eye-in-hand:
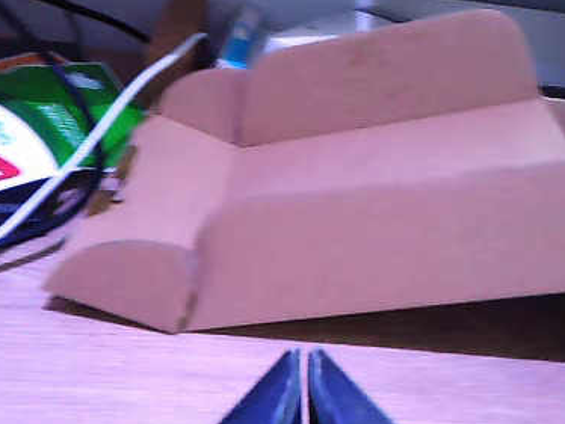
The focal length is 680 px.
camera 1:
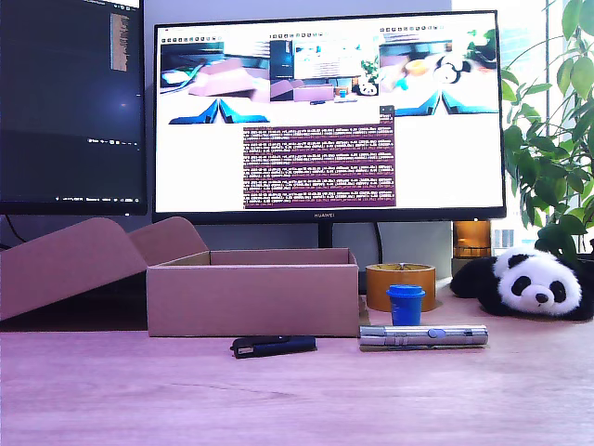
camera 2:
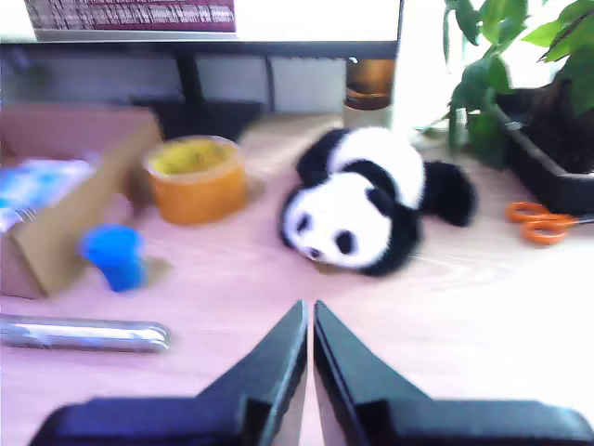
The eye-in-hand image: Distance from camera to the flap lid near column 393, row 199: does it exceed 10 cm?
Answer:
yes
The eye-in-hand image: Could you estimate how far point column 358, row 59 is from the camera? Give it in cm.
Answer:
43.1 cm
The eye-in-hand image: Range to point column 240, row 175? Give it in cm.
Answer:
43.7 cm
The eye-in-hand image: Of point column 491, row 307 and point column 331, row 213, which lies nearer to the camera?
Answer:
point column 331, row 213
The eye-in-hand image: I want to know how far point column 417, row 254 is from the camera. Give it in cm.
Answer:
28.0 cm
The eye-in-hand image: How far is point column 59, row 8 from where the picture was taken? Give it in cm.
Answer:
59.7 cm
